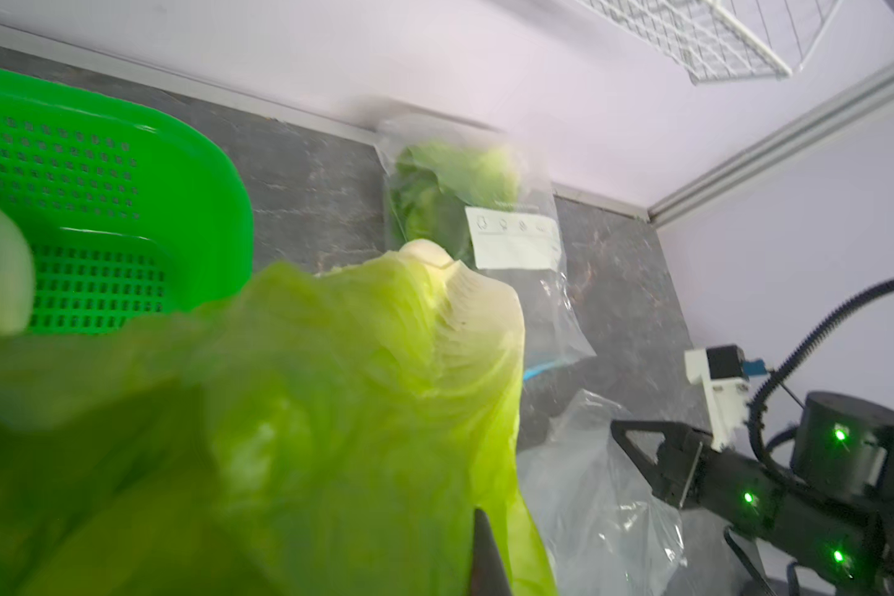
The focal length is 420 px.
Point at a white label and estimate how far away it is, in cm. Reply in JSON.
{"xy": [517, 239], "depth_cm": 39.5}
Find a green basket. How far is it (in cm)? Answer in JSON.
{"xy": [117, 188], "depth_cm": 27.9}
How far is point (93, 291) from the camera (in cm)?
29.0
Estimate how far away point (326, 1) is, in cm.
36.9
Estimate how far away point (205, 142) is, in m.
0.267
